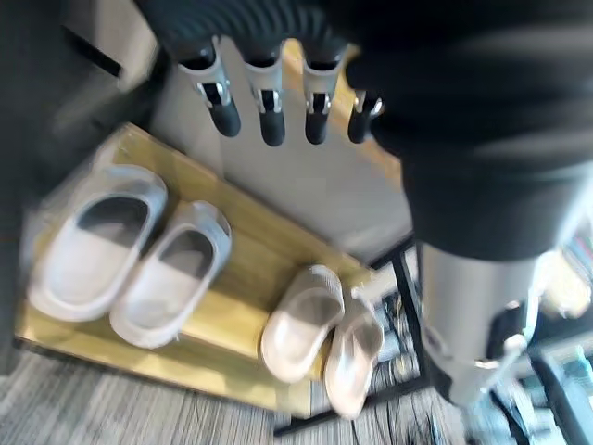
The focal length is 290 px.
Input: How much distance separates the camera from pixel column 254, row 342?
Output: It's about 45.9 centimeters away.
Input: What is the Euclidean distance between pixel column 254, row 342 and pixel column 525, row 299?
Output: Just about 42.7 centimeters.
Input: Give me the range from the camera to pixel column 128, row 185.
Output: Estimated at 39.7 centimeters.
Input: What's the range from the camera to pixel column 525, row 299?
Output: 8.5 centimeters, roughly.
